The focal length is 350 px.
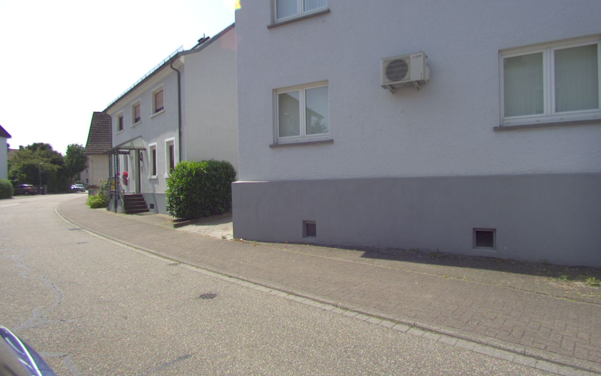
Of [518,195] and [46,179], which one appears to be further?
[46,179]

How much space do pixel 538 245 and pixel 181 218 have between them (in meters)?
10.6

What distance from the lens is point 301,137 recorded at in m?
8.10

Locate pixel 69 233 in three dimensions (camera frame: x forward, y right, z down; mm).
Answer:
(11619, -7534, 1432)

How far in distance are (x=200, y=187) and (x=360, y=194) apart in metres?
7.01

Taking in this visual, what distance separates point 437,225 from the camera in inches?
255

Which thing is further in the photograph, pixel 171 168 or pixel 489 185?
pixel 171 168

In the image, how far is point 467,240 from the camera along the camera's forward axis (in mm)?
6214

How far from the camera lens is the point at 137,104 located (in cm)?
1870

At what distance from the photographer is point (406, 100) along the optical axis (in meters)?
6.79

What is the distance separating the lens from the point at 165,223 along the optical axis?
12427 millimetres

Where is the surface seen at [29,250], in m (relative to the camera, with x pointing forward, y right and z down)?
(8.45, -6.41, 1.42)

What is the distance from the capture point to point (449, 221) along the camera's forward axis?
6.37 metres

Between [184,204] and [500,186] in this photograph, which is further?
[184,204]

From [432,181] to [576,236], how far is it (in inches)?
91.6

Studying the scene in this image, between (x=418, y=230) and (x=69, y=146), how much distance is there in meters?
78.7

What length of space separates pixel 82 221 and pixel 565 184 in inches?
631

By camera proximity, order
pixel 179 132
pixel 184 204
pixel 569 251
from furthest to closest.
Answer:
pixel 179 132 > pixel 184 204 > pixel 569 251

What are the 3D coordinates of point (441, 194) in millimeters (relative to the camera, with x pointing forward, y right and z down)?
(6422, 2602, 114)

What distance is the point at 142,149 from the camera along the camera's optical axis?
17.4 metres

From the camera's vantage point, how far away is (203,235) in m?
9.63

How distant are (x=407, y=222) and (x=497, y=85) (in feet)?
9.31

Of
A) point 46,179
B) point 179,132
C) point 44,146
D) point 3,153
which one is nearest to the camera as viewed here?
point 179,132
